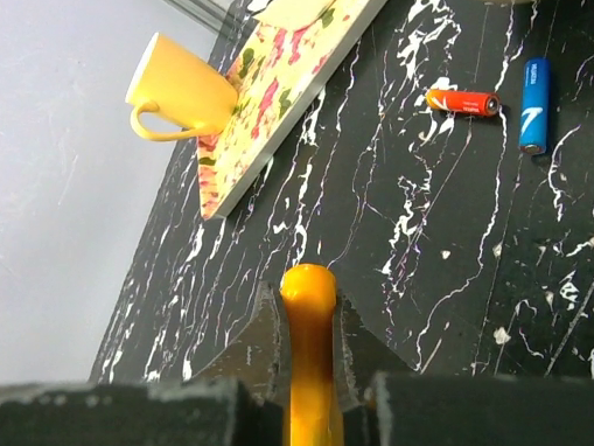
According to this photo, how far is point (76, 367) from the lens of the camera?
65.9 centimetres

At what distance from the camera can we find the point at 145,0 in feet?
2.404

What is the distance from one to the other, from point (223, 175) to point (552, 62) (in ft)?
1.114

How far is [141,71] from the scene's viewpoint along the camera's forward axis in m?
0.483

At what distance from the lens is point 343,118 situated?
0.330 m

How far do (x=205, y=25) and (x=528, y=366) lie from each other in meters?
0.765

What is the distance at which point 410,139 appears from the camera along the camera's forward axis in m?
0.260

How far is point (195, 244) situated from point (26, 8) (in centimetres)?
44.1

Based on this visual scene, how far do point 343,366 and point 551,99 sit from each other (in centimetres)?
16.7

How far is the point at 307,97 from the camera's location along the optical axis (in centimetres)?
37.6

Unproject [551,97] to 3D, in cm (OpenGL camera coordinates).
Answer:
(11.0, 5.4, -19.2)

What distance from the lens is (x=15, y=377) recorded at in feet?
2.051

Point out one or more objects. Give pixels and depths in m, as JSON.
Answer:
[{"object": "screwdriver", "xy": [309, 368], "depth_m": 0.124}, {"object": "red battery", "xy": [463, 102], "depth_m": 0.221}]

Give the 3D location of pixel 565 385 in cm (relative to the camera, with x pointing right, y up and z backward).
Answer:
(2.2, -1.4, -3.6)

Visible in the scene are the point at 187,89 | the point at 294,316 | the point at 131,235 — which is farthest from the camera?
the point at 131,235

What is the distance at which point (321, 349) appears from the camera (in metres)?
0.123

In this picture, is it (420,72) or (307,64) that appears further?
(307,64)

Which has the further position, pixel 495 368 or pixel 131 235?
pixel 131 235
